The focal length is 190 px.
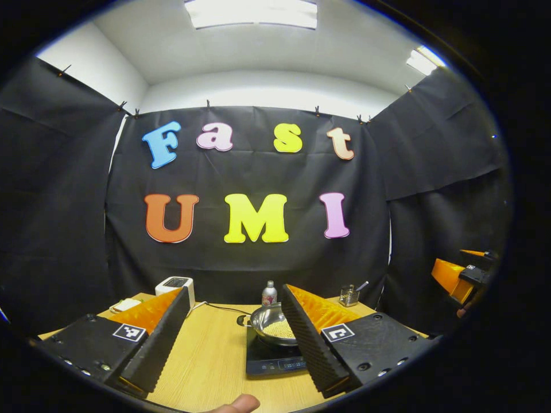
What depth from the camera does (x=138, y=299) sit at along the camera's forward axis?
0.586 meters

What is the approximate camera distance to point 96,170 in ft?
2.212

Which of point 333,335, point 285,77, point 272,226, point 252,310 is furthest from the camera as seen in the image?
point 285,77

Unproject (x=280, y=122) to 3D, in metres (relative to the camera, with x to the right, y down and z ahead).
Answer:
(0.058, -0.663, 1.164)

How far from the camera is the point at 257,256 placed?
0.951 metres

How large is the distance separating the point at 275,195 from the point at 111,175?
3.505 feet

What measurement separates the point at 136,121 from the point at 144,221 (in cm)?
88.9

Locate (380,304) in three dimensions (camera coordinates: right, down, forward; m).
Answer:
(0.708, 0.679, 0.861)

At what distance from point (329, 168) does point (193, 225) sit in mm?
916

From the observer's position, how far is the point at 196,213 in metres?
0.928

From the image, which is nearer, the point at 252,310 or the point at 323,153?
the point at 252,310

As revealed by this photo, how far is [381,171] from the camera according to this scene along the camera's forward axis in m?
1.211

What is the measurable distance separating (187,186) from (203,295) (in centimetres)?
70.2

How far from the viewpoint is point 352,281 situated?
0.984 meters

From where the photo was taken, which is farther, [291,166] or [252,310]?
[291,166]

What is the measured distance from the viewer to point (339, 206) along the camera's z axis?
108.9cm

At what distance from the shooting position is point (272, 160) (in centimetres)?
108.5

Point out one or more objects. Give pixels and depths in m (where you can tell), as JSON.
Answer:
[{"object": "black induction cooktop", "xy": [271, 362]}, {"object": "small metal bottle", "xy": [268, 293], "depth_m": 0.659}, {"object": "wooden table", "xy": [213, 355]}, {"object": "pot", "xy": [272, 328], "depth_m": 0.446}, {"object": "wire utensil holder", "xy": [349, 294]}, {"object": "white toaster", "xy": [173, 285]}]
